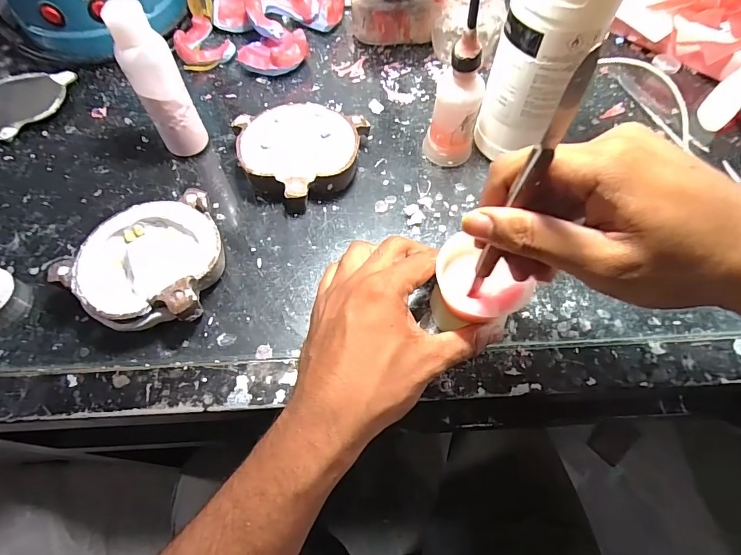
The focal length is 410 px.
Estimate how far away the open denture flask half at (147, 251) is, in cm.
30.1
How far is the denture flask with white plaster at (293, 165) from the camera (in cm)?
35.3
